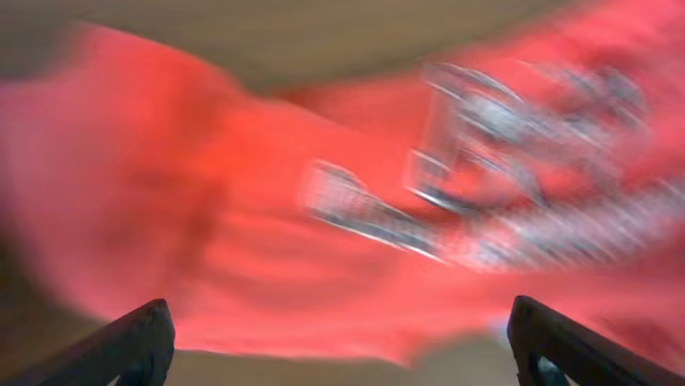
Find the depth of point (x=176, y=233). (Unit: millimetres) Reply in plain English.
Measured from the camera, point (x=176, y=233) is 236 millimetres away.
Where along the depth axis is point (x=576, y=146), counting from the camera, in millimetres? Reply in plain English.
Along the camera's viewing axis, point (x=576, y=146) is 279 millimetres out.
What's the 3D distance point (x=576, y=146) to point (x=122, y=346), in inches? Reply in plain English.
The actual distance between point (x=576, y=146) and point (x=122, y=346) is close to 12.6 inches.
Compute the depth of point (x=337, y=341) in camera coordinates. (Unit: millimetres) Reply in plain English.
The distance from the camera to point (x=337, y=341) is 223 millimetres.
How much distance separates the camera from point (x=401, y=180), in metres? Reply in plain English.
From the viewpoint of this photo, point (x=401, y=180) is 0.259 metres away.
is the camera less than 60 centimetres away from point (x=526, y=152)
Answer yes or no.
Yes
